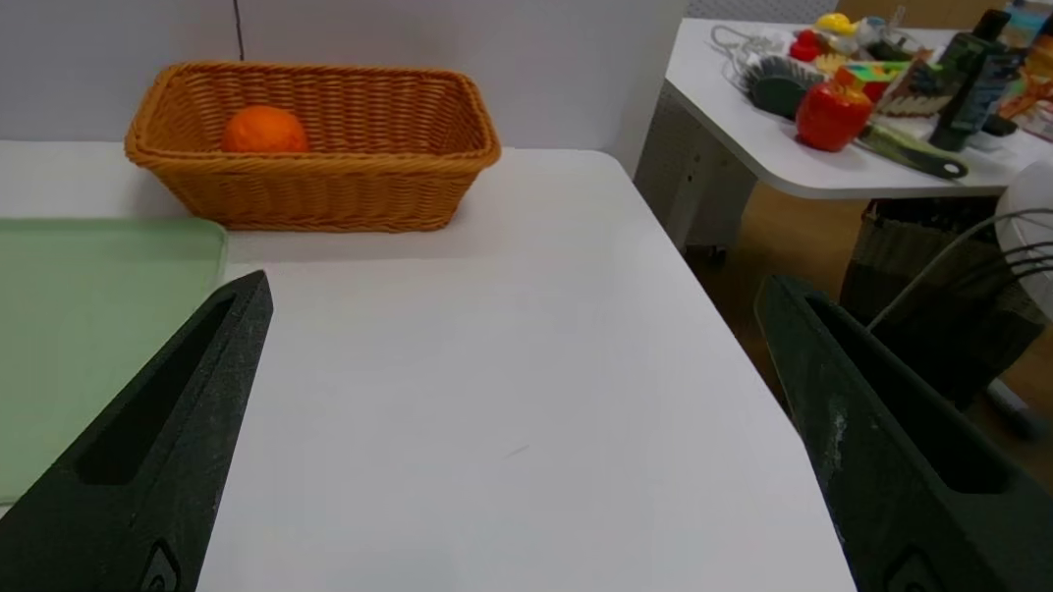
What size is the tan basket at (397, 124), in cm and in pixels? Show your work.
Real span ≈ 28.5 cm
Opposite edges: (126, 143), (499, 150)
Span in the image = √((499 - 126)² + (150 - 143)²) = 373 px
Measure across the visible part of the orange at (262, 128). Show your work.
Real span ≈ 6.2 cm
Opposite edges: (225, 128), (303, 128)
Span in the image = 303 - 225 = 78 px
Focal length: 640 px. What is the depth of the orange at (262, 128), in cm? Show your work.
Depth = focal length × real span / span in the image = 640 × 6.2 / 78 = 50.9 cm
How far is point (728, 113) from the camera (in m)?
0.853
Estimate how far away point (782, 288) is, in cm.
11.0
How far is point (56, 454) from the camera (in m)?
0.365
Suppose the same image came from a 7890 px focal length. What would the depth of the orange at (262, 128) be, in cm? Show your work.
Depth = focal length × real span / span in the image = 7890 × 6.2 / 78 = 627.2 cm
